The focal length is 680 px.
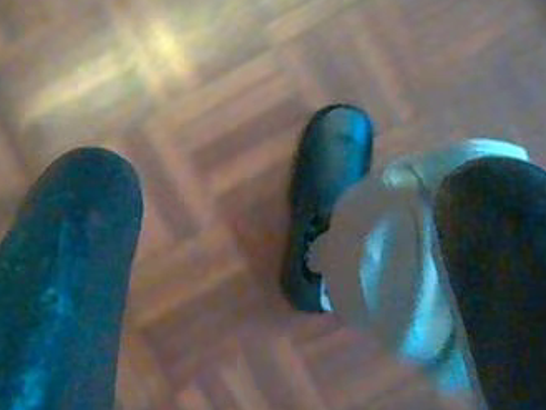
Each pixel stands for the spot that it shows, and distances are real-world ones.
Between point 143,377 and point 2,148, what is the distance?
0.849 ft

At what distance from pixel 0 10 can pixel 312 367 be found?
45.6cm

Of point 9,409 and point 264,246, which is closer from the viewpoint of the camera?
point 9,409

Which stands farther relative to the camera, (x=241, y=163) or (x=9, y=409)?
(x=241, y=163)

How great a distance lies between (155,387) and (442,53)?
1.402ft

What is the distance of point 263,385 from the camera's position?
0.669 m

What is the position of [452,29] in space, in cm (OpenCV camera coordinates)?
(17.4, -17.2, 64.7)

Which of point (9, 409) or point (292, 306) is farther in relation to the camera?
point (292, 306)

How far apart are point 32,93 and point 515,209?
1.985 feet

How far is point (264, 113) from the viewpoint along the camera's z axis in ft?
2.105

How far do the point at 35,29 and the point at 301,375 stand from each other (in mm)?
421

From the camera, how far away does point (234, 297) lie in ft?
2.158

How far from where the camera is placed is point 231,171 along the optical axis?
2.115 feet

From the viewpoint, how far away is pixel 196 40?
627mm

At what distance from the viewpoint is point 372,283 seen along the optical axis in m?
0.334

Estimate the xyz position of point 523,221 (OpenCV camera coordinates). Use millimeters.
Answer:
(30, 2, 82)

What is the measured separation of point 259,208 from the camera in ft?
2.136

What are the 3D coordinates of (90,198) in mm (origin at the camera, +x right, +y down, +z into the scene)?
(-22, -1, 81)

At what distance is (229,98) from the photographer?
2.089 feet

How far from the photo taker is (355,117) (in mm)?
631

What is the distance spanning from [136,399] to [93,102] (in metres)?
0.290
